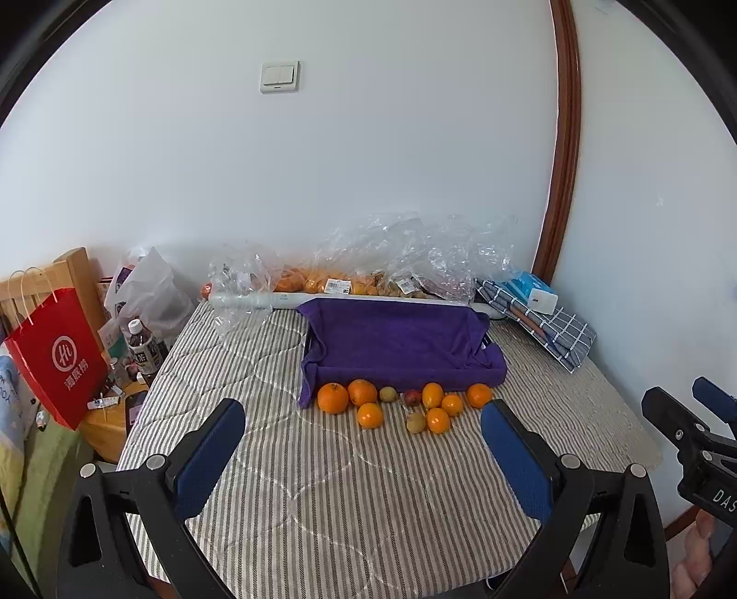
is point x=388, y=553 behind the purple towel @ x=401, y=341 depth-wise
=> No.
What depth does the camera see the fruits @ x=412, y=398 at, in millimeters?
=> 385 mm.
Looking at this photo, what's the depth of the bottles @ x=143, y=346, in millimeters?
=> 436 mm.
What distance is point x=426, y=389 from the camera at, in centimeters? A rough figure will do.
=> 39 cm.
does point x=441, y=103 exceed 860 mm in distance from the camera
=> No.
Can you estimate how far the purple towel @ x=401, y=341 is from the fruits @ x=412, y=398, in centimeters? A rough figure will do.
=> 15 cm.
